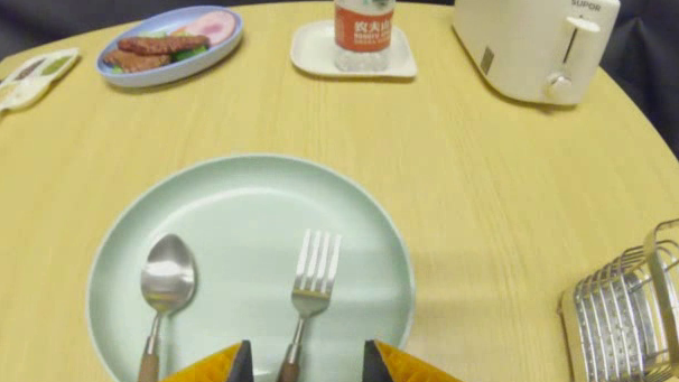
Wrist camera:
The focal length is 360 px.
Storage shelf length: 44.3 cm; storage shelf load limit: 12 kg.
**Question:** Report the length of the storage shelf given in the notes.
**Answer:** The storage shelf is 44.3 cm long.

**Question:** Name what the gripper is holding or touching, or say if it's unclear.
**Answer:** Possibly the fork's handle, but it's unclear

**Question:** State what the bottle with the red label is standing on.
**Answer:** The bottle is standing on a white rectangular dish.

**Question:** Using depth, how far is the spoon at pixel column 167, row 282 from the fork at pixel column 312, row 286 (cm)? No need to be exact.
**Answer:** 10 centimeters

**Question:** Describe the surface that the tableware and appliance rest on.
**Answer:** A light wooden tabletop

